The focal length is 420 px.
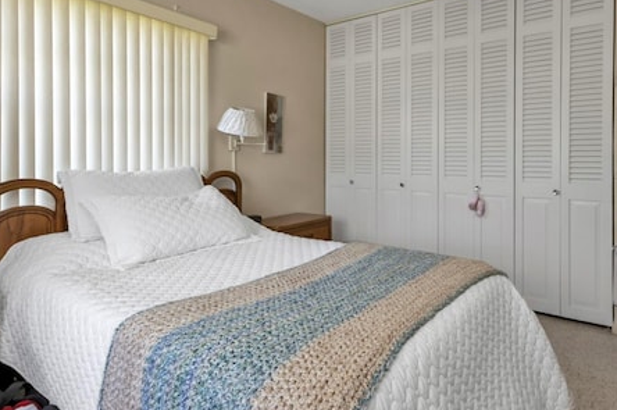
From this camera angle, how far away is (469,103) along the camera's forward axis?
319cm

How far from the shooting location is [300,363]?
100cm

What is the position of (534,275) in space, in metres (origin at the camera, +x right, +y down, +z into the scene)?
(1.65, 0.51, 3.03)

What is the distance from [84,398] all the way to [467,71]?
3131 millimetres

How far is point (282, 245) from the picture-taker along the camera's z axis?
2.24 m

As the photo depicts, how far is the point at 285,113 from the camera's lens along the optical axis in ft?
12.1

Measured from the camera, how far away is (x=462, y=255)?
336cm

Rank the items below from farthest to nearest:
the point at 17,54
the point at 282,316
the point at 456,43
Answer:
1. the point at 456,43
2. the point at 17,54
3. the point at 282,316

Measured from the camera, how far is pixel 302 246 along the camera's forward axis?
87.3 inches

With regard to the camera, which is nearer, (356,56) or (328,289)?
(328,289)

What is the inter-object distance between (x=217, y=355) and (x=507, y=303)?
1.19m

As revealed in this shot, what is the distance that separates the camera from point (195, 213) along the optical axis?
218 cm

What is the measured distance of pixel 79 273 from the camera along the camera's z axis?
1712 millimetres

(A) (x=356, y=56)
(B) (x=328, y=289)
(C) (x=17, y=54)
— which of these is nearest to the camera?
(B) (x=328, y=289)

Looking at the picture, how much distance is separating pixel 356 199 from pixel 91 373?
115 inches

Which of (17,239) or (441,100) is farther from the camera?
(441,100)

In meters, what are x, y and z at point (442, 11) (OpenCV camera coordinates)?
(1.10, -1.58, 3.25)

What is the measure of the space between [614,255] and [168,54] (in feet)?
10.5

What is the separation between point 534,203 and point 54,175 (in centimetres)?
307

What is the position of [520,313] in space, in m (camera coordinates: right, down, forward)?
(0.85, 0.43, 1.68)

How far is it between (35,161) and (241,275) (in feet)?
4.38

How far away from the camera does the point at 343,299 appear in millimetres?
1437

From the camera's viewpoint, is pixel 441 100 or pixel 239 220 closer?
pixel 239 220
